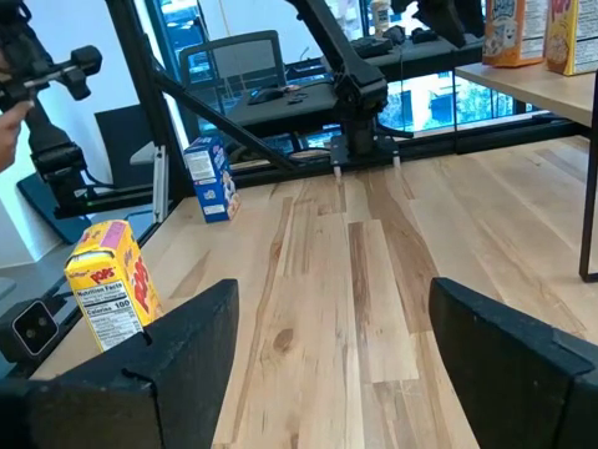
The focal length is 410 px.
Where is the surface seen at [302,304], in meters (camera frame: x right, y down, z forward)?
(0.003, 0.081, 0.409)

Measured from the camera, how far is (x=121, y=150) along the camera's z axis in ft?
11.69

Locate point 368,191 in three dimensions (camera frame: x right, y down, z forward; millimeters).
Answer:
(110, -53, 645)

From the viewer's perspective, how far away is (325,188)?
27.38 inches

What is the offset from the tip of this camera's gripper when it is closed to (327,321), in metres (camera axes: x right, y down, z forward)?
(0.015, 0.072, 0.270)

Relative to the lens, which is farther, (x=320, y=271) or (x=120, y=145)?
(x=120, y=145)

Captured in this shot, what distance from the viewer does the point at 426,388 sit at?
0.950ft

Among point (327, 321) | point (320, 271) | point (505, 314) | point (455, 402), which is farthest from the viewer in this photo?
point (320, 271)

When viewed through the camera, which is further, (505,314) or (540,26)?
(540,26)

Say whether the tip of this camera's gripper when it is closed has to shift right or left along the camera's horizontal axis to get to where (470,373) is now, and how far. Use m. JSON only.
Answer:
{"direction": "right", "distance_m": 0.025}

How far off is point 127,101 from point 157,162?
301.9 centimetres

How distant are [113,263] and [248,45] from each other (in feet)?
5.46

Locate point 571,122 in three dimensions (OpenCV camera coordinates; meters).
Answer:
(0.473, -0.176, 0.693)

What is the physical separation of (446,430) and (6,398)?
278 mm

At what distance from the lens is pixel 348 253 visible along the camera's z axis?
48.4cm

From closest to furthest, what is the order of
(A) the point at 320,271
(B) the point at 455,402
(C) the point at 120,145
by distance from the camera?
(B) the point at 455,402 < (A) the point at 320,271 < (C) the point at 120,145

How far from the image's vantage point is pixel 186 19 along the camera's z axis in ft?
10.50

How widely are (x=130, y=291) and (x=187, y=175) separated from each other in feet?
1.61

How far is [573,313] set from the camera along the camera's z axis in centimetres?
32.4

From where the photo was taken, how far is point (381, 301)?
0.39 m

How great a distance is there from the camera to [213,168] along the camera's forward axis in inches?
24.01

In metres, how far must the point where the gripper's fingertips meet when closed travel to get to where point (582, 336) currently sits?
0.29

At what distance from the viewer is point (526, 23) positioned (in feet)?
1.67

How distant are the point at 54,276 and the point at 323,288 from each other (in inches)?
105.13

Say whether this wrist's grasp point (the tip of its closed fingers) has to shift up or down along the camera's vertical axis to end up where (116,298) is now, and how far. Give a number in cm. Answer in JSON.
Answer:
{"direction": "down", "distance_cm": 4.0}

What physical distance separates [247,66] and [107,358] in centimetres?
188.0

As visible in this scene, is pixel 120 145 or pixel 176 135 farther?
pixel 120 145
